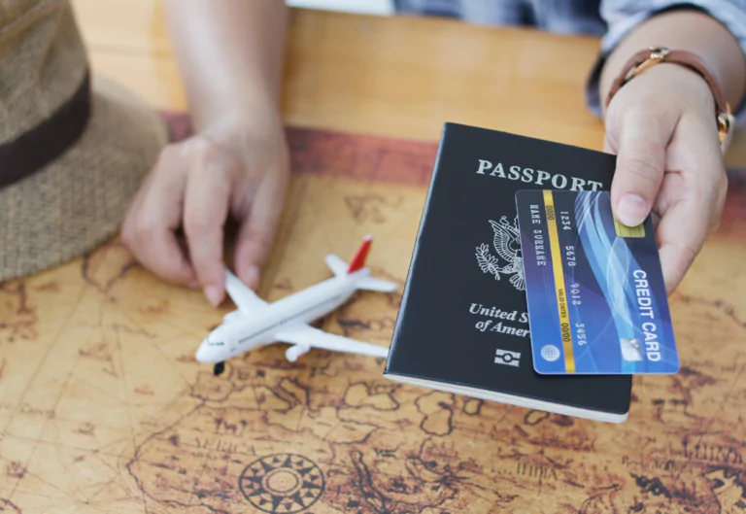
how far away is the spot at pixel 229,257 from the toy airplane near 291,316
Give it in centimetres. Roughly is fine. About 6 cm, straight-line.
What's the camera's distance to the blue credit card near 592,288, in centimetres? Roughly is fine. I'd say 40 cm.
From where this photo was taken, how far away is the toy airplane near 291,316, in centimetres? Roughly is fine. 49 cm or so.
Quick check: how far is the blue credit card near 592,288 from the navy blue passport cover near 489,275, in centimetres? Roughly is fine. Straight line: 4 cm.
Checking: how far is the navy blue passport cover near 489,275 from my camera right now, in centimetres? Roughly is fine. Roughly 40 cm.
If I'm looking through this camera, how far away is the spot at pixel 229,257, in centimetres? Roughly is fine. The depth is 53 cm.
What distance separates the spot at pixel 680,210 from the camera, in centimetres? Roughly is fine. Its depth is about 43 cm.
The spot at pixel 663,267: less than 30 cm from camera? No
